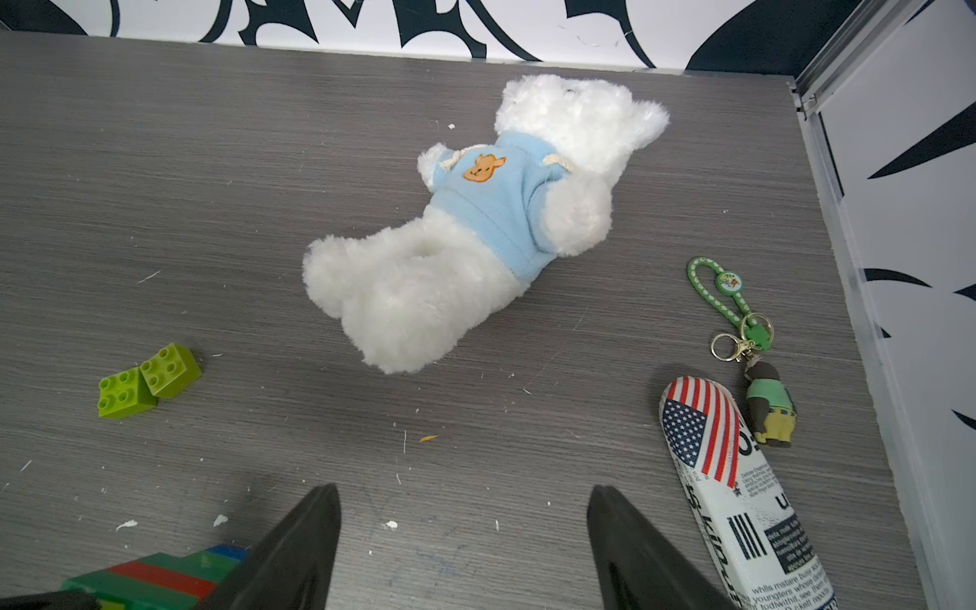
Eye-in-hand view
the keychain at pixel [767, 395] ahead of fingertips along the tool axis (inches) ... 5.9
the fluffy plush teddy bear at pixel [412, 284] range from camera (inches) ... 7.3
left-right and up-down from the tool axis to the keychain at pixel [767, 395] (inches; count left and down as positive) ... [-9.2, 3.5]
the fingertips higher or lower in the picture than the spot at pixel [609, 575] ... higher
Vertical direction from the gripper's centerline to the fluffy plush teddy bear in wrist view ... up
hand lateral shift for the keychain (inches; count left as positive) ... -9.2
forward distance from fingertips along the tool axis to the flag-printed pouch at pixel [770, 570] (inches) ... 2.5
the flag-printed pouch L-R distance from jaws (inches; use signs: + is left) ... -7.5
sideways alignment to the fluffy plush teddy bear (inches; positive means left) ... 1.3
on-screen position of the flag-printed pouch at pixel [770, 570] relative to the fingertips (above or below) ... below
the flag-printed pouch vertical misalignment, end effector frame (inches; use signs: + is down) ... 5.9
